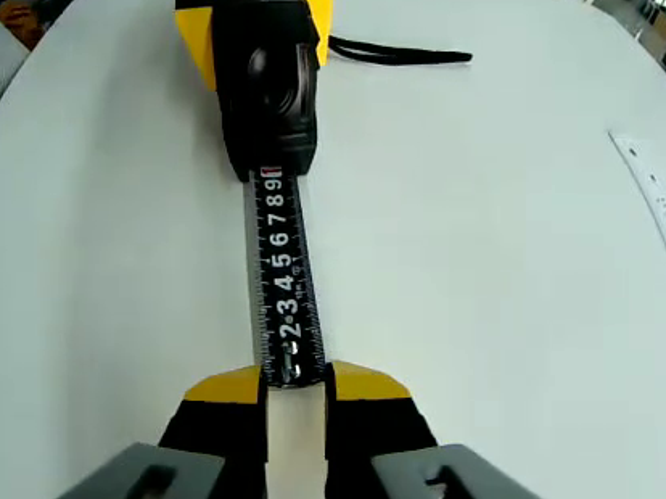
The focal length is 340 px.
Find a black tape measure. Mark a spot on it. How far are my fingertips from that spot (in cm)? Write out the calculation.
Where the fingertips would meet: pixel (308, 363), depth: about 12.5 cm
Black tape measure: pixel (288, 316), depth: about 12.4 cm
Ahead = object depth - fingertip depth = 12.4 - 12.5 = -0.1 cm
Right of the fingertips: about -0.8 cm
Down from the fingertips: about -2.1 cm
Total distance = sqrt(ahead^2 + right^2 + down^2) = sqrt((-0.1)^2 + (-0.8)^2 + (-2.1)^2) = 2.2 cm
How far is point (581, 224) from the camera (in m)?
0.16
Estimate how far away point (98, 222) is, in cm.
15.8
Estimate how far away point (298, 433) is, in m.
0.11
